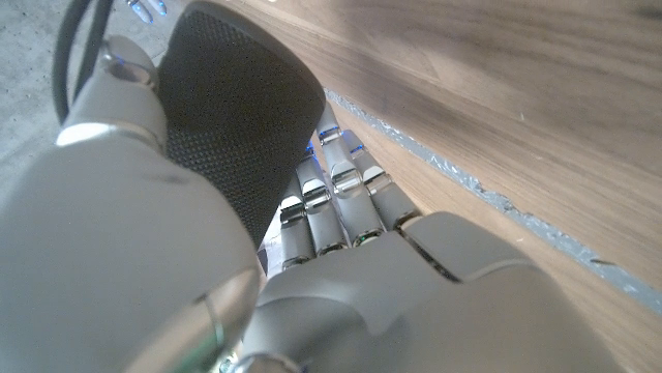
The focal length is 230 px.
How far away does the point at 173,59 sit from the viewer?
8.8cm

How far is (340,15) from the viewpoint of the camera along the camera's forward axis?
0.670ft

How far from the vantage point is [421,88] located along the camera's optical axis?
0.605 ft

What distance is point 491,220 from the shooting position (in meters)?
0.21

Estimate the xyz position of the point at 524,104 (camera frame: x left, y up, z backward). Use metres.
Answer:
(-0.115, 0.046, -0.133)

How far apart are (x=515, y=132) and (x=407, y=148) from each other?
0.11 meters

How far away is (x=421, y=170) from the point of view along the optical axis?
253mm

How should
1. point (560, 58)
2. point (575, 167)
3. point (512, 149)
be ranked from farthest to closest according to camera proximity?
point (512, 149) → point (575, 167) → point (560, 58)

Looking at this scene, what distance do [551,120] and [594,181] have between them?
0.133 ft

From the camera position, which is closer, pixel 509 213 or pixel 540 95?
pixel 540 95

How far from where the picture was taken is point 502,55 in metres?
0.13

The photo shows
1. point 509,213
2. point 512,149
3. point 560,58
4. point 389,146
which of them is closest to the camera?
point 560,58

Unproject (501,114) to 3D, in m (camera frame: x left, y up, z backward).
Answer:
(-0.112, 0.045, -0.147)

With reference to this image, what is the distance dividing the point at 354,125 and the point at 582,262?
0.793 ft

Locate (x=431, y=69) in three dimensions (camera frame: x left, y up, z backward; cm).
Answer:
(-7.6, 8.1, -16.7)

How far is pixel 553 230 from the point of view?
169 millimetres

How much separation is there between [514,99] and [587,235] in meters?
0.10

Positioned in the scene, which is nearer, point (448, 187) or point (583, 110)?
point (583, 110)

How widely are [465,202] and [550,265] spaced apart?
0.248 feet

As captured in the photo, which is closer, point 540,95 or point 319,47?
point 540,95

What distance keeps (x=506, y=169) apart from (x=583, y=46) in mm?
82

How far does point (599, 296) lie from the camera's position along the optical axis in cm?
17.3

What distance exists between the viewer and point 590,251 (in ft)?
0.52
